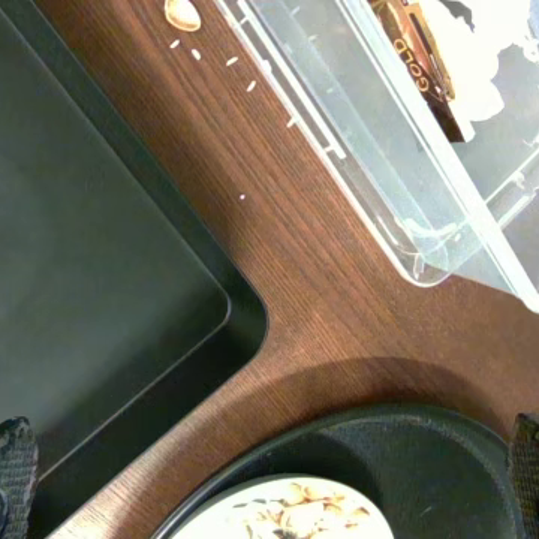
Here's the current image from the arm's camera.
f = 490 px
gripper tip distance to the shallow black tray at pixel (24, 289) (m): 0.201
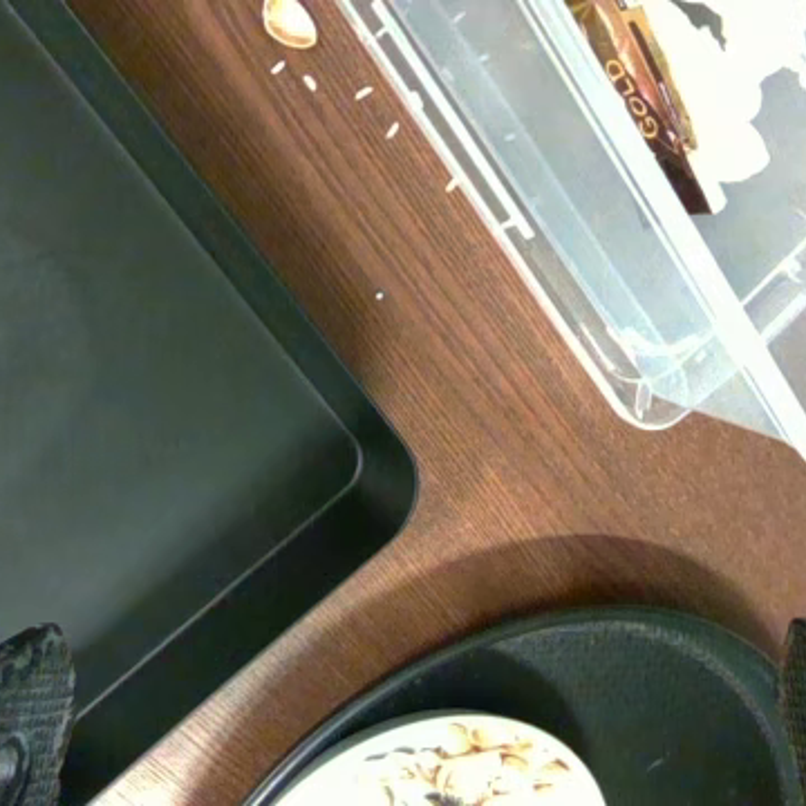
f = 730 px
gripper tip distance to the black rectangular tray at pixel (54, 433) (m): 0.201
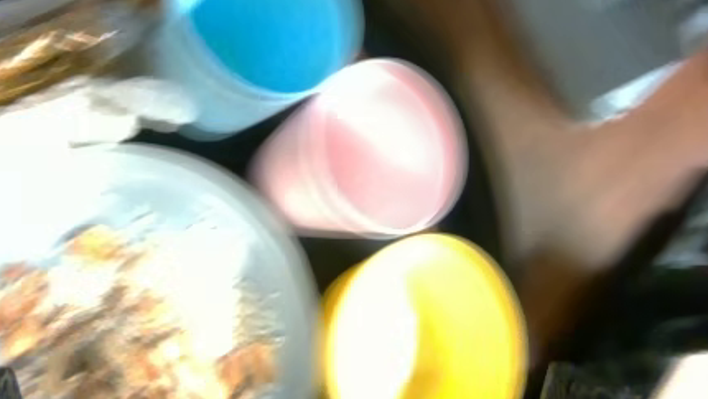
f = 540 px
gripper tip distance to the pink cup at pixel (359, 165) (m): 0.207
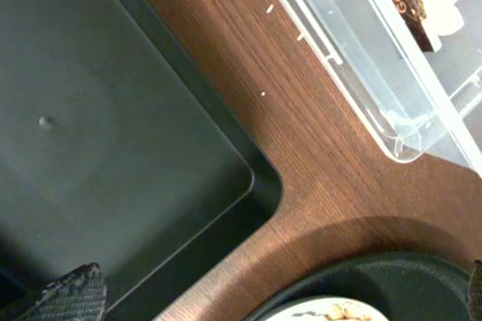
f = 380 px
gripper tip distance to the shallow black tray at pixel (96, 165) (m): 0.201
